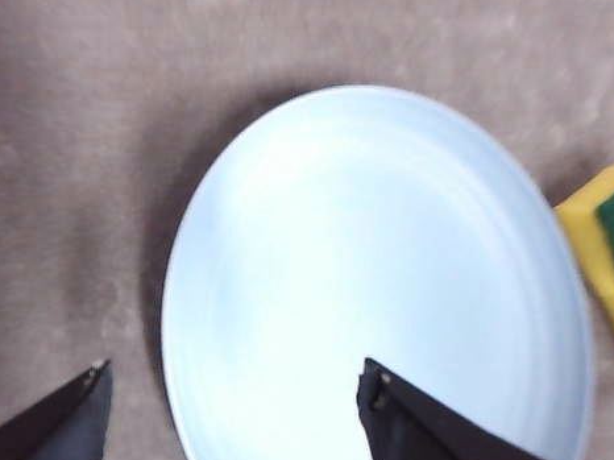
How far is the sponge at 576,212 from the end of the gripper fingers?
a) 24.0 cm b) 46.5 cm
a)
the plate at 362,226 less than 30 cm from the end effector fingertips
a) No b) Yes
b)
